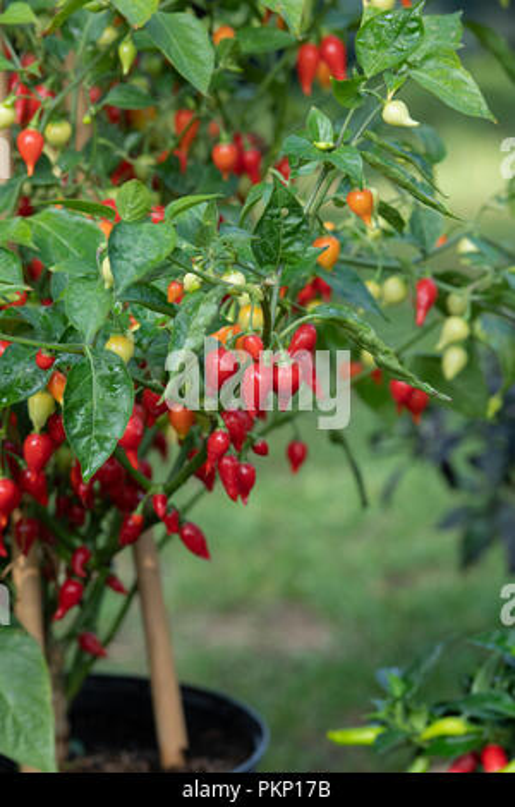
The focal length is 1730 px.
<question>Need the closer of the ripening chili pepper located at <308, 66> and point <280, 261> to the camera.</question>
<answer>point <280, 261></answer>
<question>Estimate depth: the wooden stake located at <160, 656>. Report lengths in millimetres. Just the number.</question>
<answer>1118</answer>
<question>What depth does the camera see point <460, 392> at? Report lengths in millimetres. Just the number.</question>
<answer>1067</answer>
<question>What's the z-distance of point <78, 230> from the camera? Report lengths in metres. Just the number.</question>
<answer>0.841</answer>
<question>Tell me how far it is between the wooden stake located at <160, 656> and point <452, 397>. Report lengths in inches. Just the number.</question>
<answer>9.9</answer>
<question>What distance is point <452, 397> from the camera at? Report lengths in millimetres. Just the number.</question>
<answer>1071</answer>
